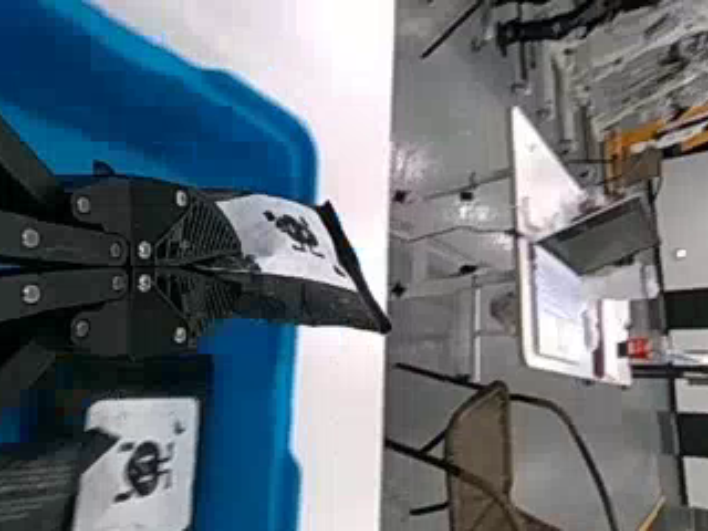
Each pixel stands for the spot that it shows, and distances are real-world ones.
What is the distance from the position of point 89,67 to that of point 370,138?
30.1cm

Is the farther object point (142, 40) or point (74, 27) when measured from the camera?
point (142, 40)

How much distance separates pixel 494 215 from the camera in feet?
8.984

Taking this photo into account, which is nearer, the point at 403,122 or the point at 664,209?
the point at 403,122

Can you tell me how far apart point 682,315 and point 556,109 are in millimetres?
4839

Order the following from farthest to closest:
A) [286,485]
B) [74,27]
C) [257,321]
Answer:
[257,321], [286,485], [74,27]

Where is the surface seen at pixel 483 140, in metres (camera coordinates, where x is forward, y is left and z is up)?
(2.756, -0.760, 0.732)

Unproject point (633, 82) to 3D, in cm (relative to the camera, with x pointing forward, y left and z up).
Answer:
(440.3, -269.7, 176.3)

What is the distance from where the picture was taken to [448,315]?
2160mm

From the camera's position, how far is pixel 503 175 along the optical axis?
1.157 meters

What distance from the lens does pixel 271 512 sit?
0.257m

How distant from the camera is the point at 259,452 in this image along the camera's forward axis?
268mm

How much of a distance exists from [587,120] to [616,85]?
16.40 inches

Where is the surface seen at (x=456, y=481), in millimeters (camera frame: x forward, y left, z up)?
(1201, -262, -548)

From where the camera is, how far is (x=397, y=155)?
2.033 m

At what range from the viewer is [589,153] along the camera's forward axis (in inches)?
184.82

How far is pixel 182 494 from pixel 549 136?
13.346 ft

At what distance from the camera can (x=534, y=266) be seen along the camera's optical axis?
1.004 meters

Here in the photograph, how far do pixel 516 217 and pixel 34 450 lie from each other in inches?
37.00

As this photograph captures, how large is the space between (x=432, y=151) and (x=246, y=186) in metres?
2.067

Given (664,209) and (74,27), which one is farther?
(664,209)

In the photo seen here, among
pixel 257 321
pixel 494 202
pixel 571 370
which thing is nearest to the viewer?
pixel 257 321

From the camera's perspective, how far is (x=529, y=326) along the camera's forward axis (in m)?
0.947
